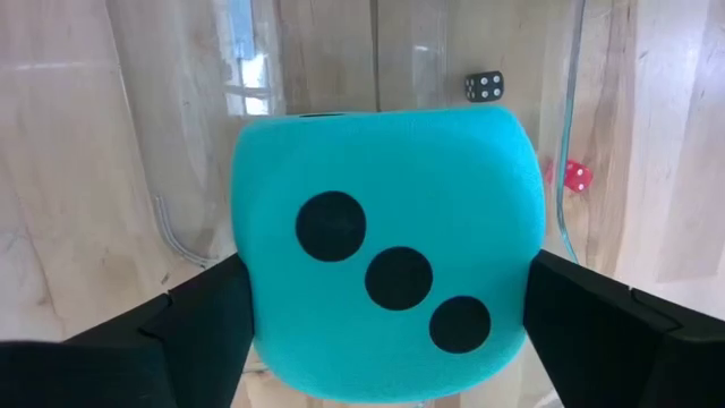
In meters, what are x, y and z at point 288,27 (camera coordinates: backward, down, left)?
(-0.167, -0.080, 0.033)

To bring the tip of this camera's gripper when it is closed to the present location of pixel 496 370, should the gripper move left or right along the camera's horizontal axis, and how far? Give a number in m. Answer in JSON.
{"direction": "right", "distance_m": 0.027}

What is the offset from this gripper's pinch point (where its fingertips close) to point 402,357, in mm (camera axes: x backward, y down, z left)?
(12, 22, -1)

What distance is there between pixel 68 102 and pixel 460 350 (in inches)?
7.54

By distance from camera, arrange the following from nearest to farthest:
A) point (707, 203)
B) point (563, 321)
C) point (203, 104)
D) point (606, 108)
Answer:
1. point (563, 321)
2. point (203, 104)
3. point (606, 108)
4. point (707, 203)

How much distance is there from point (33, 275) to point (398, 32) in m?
0.218

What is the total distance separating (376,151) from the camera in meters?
0.084

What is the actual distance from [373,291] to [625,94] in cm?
19.2

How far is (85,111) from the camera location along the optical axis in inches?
6.57

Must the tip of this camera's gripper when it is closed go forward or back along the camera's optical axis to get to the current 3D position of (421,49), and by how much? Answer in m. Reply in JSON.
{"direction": "forward", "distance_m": 0.068}

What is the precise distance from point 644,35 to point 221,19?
0.688ft

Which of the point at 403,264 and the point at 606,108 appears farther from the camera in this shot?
the point at 606,108

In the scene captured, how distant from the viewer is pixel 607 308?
2.72 inches

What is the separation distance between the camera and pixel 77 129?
169 millimetres

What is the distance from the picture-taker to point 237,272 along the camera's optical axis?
87 millimetres

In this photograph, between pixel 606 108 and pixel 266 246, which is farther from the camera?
pixel 606 108

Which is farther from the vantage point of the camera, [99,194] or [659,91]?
[659,91]

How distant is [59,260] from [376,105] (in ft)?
0.582

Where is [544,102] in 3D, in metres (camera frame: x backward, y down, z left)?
(-0.192, -0.053, -0.096)

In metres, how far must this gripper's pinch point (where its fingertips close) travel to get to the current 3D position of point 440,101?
0.108

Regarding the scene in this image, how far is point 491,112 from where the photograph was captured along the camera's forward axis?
0.295 feet

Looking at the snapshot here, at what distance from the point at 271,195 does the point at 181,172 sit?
11.7 centimetres

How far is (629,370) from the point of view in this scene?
0.065m

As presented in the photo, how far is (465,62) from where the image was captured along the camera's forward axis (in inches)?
7.15

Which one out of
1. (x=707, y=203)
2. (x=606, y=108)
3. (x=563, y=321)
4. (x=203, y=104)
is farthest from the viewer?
(x=707, y=203)

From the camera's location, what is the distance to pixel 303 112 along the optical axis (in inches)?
7.04

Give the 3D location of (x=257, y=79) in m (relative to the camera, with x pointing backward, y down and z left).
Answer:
(-0.172, -0.058, 0.048)
